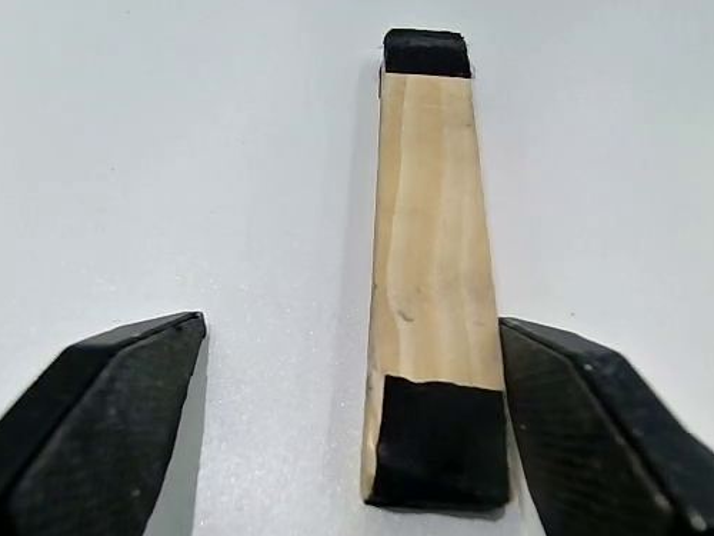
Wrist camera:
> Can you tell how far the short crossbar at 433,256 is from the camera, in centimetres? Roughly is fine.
10 cm
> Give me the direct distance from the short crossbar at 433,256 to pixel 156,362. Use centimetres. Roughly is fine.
6 cm
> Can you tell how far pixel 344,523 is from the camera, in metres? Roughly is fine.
0.08 m
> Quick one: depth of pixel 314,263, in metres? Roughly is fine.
0.11 m
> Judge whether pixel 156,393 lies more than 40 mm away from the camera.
yes
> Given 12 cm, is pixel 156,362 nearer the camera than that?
yes
